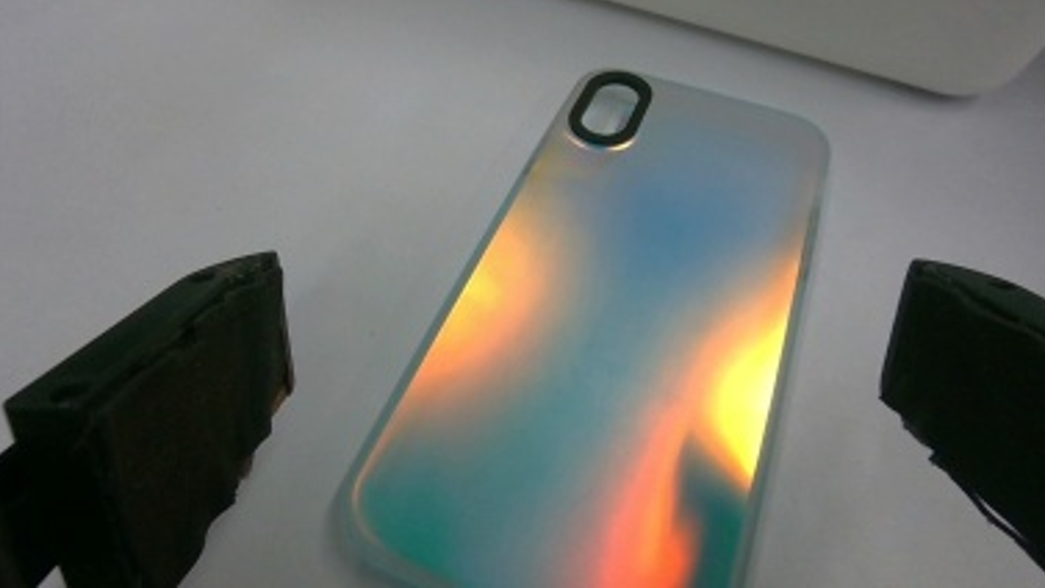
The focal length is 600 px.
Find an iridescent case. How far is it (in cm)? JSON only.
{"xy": [555, 470], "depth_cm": 12.5}
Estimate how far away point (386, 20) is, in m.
0.21
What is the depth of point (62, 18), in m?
0.20
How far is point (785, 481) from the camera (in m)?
0.13
